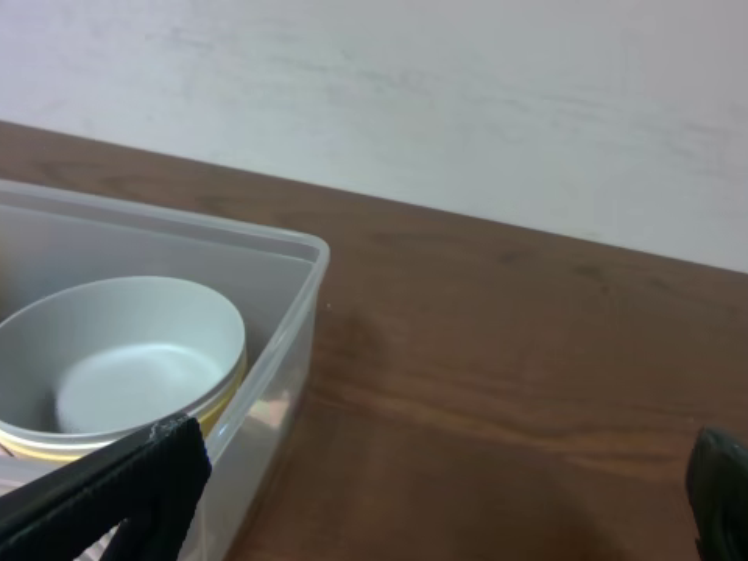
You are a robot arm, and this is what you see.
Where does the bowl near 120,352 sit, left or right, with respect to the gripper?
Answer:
left
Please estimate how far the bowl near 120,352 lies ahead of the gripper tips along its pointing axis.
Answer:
7.0 inches
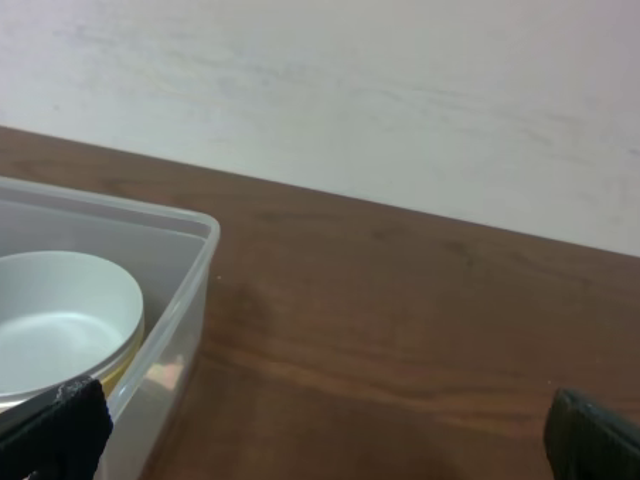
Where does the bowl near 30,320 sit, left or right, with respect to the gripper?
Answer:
left
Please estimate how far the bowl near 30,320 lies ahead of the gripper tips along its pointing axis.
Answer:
7.0 inches
